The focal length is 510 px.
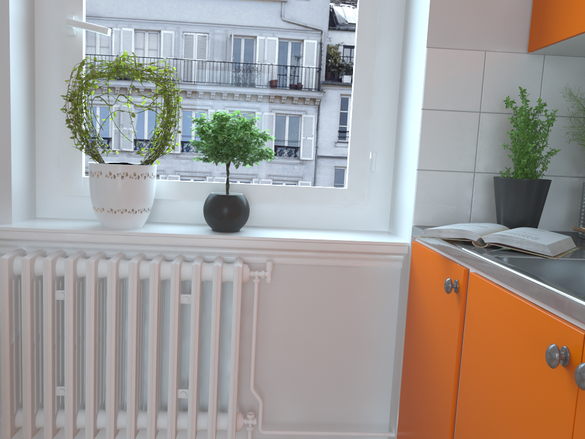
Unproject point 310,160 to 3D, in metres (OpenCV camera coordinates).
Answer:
(0.12, -0.19, 1.82)

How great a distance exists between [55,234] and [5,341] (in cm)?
35

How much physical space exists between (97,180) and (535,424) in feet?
4.33

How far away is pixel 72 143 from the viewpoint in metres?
1.77

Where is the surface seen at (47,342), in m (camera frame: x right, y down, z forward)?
(-0.70, 0.39, 1.54)

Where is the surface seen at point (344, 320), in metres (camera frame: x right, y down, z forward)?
(0.23, 0.36, 1.72)

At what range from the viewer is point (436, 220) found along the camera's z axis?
161cm

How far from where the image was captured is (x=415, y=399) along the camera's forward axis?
4.97 ft

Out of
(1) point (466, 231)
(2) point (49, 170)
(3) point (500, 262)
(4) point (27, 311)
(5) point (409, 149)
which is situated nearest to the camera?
(3) point (500, 262)

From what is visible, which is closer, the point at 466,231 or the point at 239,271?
the point at 466,231

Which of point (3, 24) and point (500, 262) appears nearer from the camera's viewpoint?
point (500, 262)

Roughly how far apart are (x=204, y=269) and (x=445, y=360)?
2.45ft

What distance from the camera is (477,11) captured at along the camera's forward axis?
60.8 inches

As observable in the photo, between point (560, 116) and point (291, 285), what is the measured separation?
101cm

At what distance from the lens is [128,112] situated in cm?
177

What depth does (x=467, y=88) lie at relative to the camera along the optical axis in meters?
1.57

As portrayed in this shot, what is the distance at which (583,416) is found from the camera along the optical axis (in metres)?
0.77

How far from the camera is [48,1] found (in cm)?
173

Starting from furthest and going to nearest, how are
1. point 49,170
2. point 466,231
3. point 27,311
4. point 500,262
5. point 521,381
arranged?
point 49,170 > point 27,311 > point 466,231 > point 500,262 > point 521,381

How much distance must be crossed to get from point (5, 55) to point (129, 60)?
38 centimetres

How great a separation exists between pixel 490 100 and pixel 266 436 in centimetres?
134

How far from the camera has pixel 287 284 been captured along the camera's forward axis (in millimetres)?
1700

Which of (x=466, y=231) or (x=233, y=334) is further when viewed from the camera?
(x=233, y=334)
